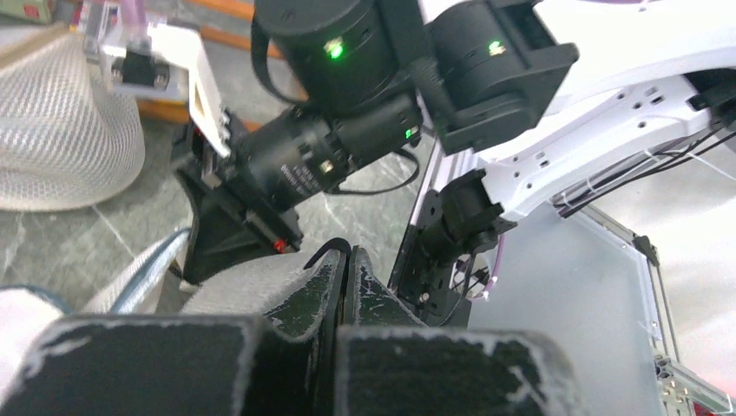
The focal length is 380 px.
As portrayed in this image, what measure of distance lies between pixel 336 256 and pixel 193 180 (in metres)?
0.128

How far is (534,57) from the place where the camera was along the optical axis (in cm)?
20.4

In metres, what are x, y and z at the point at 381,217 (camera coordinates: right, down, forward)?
(0.021, 0.010, 0.538)

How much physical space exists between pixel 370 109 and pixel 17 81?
28.5 centimetres

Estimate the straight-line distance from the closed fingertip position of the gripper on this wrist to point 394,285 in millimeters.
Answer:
348

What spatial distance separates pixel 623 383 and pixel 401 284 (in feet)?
1.340

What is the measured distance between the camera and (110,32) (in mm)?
173

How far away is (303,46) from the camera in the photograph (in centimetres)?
15.8

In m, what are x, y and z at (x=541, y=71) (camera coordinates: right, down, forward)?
(0.094, -0.075, 0.200)

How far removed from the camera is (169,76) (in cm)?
18.5

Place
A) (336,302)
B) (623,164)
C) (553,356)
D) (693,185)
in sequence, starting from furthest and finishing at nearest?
(693,185), (623,164), (336,302), (553,356)

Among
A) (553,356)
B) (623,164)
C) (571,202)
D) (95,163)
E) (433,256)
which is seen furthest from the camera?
(571,202)

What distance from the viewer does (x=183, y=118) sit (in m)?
0.456

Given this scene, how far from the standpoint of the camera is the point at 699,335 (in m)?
0.860

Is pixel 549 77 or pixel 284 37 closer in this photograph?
pixel 284 37

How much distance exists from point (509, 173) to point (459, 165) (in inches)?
10.49

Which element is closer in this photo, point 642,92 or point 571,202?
point 642,92

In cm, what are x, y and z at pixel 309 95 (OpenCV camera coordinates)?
(-3.0, -5.9, 19.4)

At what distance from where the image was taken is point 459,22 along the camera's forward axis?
8.60 inches

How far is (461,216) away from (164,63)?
33.5 cm

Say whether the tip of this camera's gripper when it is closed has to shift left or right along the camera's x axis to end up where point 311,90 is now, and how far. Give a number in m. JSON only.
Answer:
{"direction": "left", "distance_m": 0.022}

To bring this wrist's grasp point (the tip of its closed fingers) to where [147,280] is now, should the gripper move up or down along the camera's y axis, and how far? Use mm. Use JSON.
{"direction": "down", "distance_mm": 27}

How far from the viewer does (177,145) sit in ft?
0.726

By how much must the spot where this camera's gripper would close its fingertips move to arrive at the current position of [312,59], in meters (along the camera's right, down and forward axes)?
(-0.018, -0.084, 0.015)

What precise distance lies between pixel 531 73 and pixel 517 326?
441 mm

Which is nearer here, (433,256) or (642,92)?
(642,92)

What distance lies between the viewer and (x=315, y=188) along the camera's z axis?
238 millimetres
